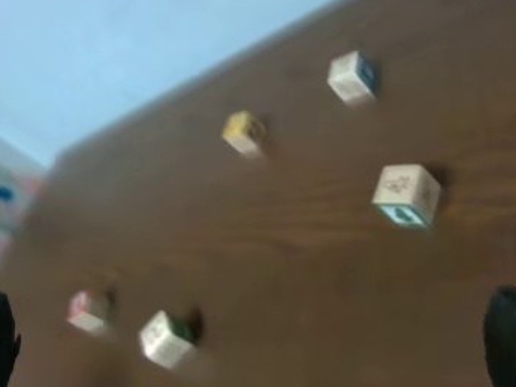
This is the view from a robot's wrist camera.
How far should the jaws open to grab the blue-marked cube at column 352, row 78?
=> 48 mm
